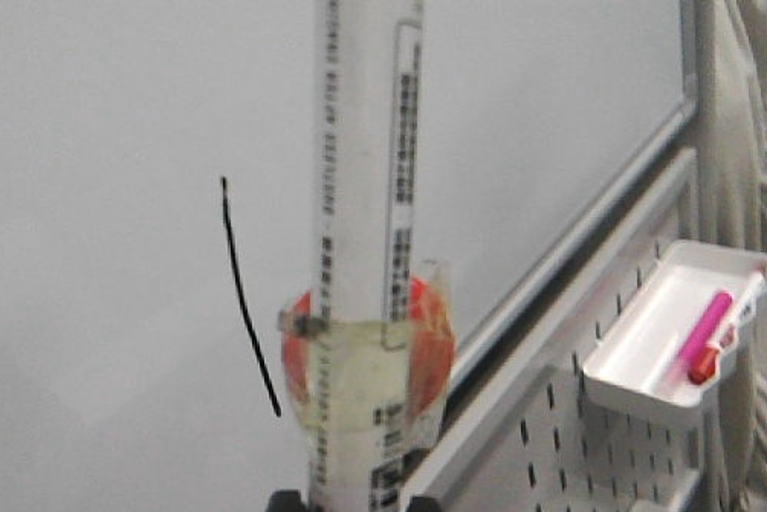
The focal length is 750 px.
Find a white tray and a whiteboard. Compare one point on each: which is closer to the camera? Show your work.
White tray: at (625, 373), depth ≈ 58.2 cm
Whiteboard: at (78, 447), depth ≈ 25.4 cm
Comparison: 25.4 < 58.2
Closer to the camera: whiteboard
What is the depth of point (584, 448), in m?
0.62
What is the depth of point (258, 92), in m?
0.28
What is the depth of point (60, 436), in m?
0.25
